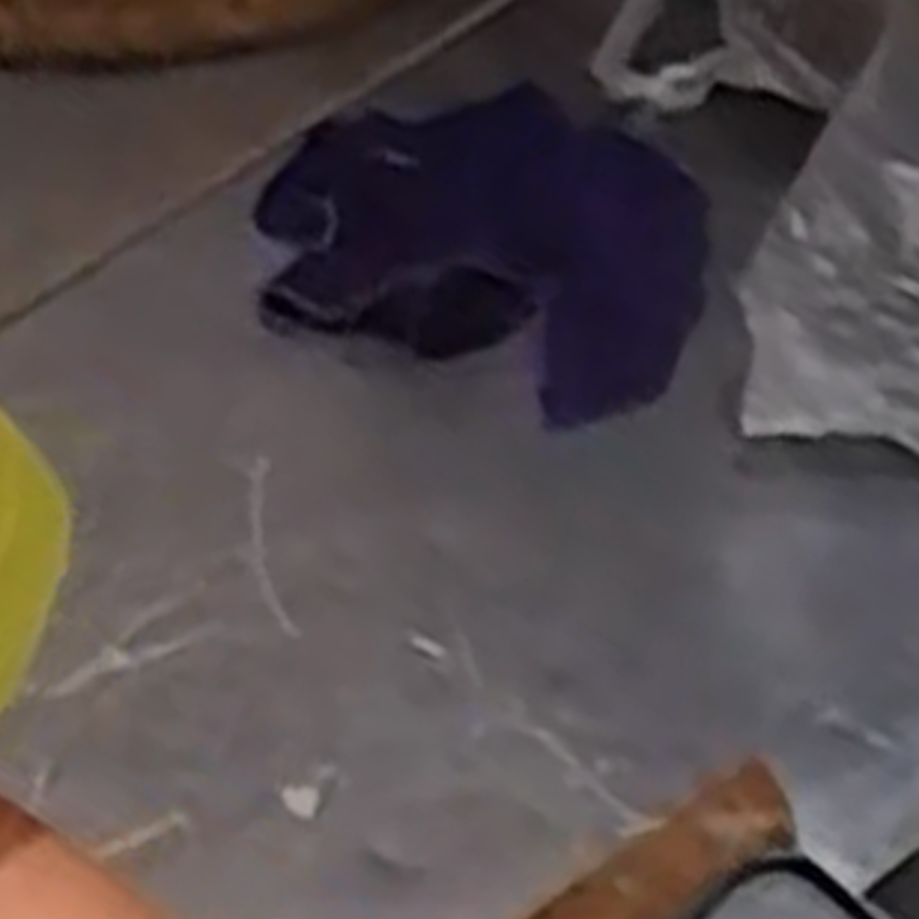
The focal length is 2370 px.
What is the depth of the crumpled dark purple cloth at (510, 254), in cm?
82.3
